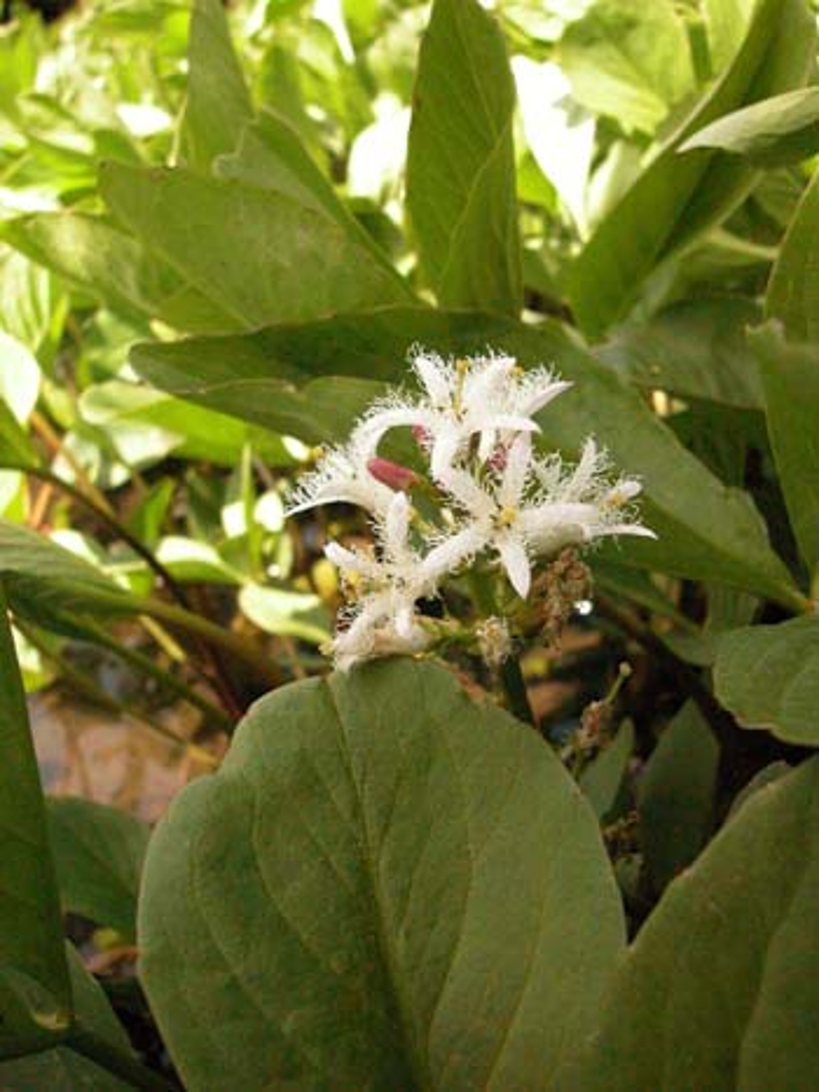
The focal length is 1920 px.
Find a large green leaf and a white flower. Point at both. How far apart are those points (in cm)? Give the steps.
Large green leaf: at (590, 408), depth ≈ 27.8 cm
White flower: at (459, 499), depth ≈ 25.8 cm
Gap in the image plane ≈ 2.4 cm
Depth gap = 27.8 - 25.8 = 2.0 cm
Total distance = sqrt(gap in the image plane^2 + depth gap^2) = sqrt(2.4^2 + 2.0^2) = 3.1 cm
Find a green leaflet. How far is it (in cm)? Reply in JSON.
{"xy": [253, 246], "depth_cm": 30.1}
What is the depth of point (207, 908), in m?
0.239
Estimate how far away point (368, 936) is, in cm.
23.9
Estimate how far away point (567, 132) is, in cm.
37.1
